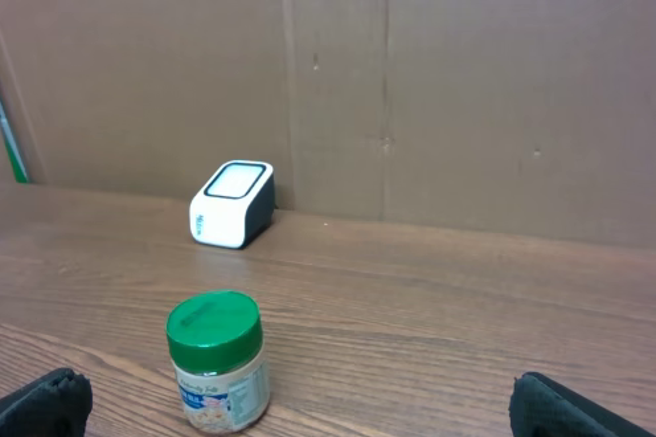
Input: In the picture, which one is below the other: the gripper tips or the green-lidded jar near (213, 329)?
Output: The gripper tips appear below the green-lidded jar near (213, 329) in the picture.
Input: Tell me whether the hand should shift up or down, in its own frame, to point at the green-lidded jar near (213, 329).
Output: The gripper should go down.
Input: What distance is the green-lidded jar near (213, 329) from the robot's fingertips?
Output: Around 20.6 centimeters, I'd say.
